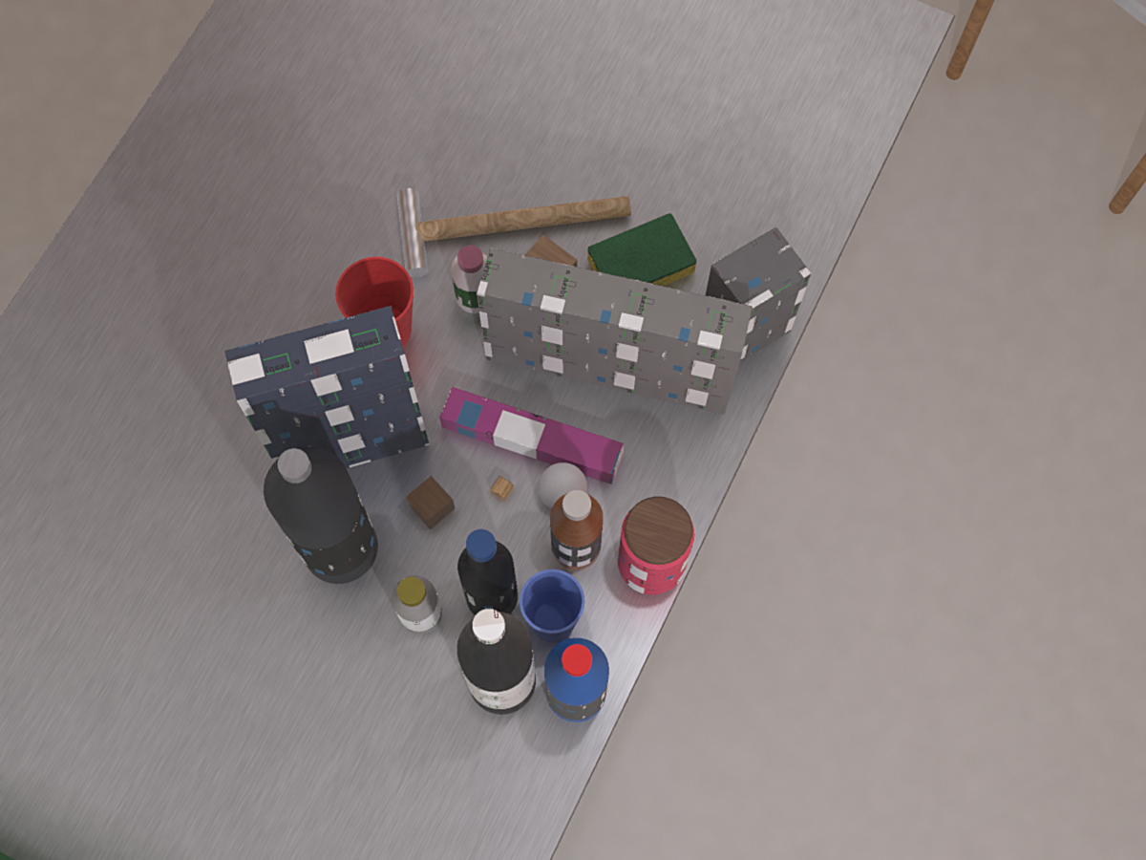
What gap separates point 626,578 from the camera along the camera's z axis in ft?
5.543

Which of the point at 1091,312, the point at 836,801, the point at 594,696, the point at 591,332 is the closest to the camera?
the point at 594,696

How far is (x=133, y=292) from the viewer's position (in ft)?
6.008

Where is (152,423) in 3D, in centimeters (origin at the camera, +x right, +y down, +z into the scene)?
(-50.2, -0.7, 177.4)

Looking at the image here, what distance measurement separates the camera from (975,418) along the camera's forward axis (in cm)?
249.1

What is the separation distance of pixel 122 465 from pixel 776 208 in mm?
859

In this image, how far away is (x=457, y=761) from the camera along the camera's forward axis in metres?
1.644

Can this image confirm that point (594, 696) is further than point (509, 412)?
No

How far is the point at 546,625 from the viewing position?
5.546 feet

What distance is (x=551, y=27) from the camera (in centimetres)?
196.0

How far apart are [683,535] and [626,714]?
0.817 meters

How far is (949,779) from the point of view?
7.527 ft

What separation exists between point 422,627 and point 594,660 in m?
0.238

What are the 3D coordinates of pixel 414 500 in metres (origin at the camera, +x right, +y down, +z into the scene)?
(-0.181, 0.080, 1.704)

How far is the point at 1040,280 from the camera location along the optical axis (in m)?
2.576

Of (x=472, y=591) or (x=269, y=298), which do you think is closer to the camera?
(x=472, y=591)

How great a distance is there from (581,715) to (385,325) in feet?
1.549

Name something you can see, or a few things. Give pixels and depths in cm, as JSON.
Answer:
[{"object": "bottle", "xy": [576, 529], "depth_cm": 158.9}, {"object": "hammer", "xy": [491, 223], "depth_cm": 183.8}]
